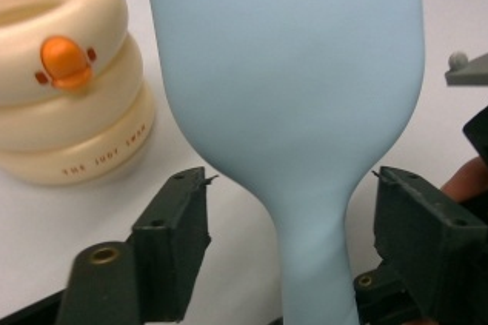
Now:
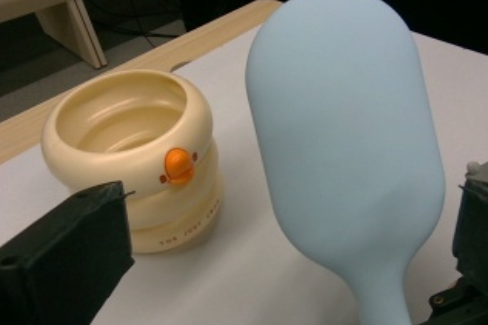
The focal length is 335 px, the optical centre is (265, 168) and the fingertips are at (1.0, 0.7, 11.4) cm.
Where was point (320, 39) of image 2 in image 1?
out of view
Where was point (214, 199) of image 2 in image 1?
[138, 123]
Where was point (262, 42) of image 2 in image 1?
out of view
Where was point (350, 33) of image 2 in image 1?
out of view
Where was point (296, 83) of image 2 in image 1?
out of view
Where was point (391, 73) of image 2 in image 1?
out of view
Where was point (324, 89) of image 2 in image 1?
out of view
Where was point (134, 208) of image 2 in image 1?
[10, 120]
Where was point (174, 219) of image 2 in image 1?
[77, 142]
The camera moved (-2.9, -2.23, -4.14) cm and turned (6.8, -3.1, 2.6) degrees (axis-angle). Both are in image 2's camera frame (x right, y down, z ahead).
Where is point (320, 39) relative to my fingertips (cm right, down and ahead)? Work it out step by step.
Match in image 1: out of view, so can't triangulate
Depth ≈ 13.3 cm
Right of the camera = (x - centre x) · depth / focal length = (320 - 265) · 13.3 / 335 = 2.2 cm
Down from the camera = (y - centre y) · depth / focal length = (39 - 168) · 13.3 / 335 = -5.1 cm
Offset = (right, down, depth) - fingertips = (2.2, -5.1, 13.3) - (1.0, 0.7, 11.4) = (1.2, -5.8, 1.9) cm
Between the fingers? no
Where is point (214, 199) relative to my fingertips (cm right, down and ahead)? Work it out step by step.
Match in image 1: (138, 123)
Lens distortion: small
Without the rotation = (138, 123) rotated by (-6.8, 3.1, -2.6) degrees = (158, 169)
Parallax in x = 158 - 214 = -56 px
Pixels from centre = 158 - 265 = -107 px
Depth = (focal length · move right - pixels from centre · move ahead) / parallax = (335 · (-2.9) - (-107) · (-4.14)) / (-56) = (-971.5 - 442.98) / (-56) = -1414.48 / (-56) = 25.3 cm
Right of the camera = (x - centre x) · depth / focal length = (214 - 265) · 25.3 / 335 = -3.9 cm
Down from the camera = (y - centre y) · depth / focal length = (199 - 168) · 25.3 / 335 = 2.3 cm
Offset = (right, down, depth) - fingertips = (-3.9, 2.3, 25.3) - (1.0, 0.7, 11.4) = (-4.9, 1.6, 13.9) cm
Between the fingers? no
